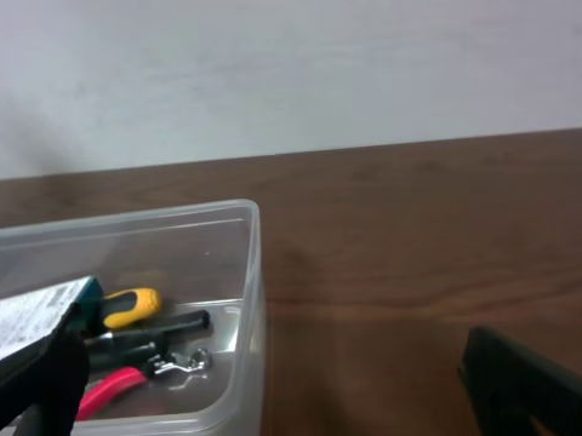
(1) How big is the gap between the gripper tips and the container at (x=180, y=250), in centimetres?
Solution: 25.3 centimeters
